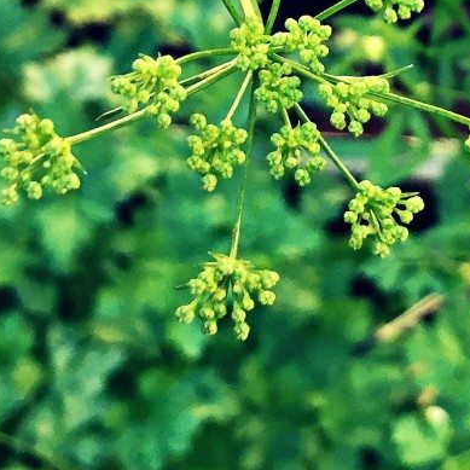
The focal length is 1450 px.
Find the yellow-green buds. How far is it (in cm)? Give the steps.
Location: (227, 294)
Opposite edges: (178, 314), (277, 273)
Size in the image = √((277 - 178)² + (314 - 273)²) = 107 px
Actual size ≈ 1.0 cm
Distance from the camera = focal length × actual size / size in the image = 1450 × 1.0 / 107 = 13.6 cm
